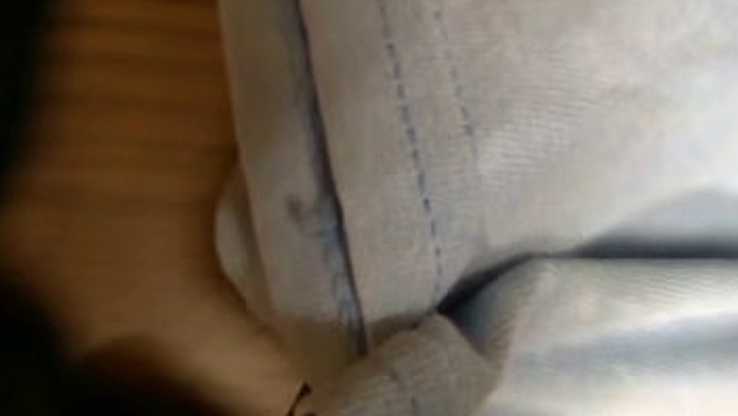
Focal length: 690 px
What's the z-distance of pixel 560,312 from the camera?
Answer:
6.4 inches.
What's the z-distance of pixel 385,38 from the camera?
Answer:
5.1 inches.
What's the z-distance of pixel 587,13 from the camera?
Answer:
5.2 inches.
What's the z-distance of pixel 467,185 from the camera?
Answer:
5.5 inches.
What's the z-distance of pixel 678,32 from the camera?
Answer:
5.3 inches.
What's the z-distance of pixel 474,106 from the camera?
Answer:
5.3 inches.
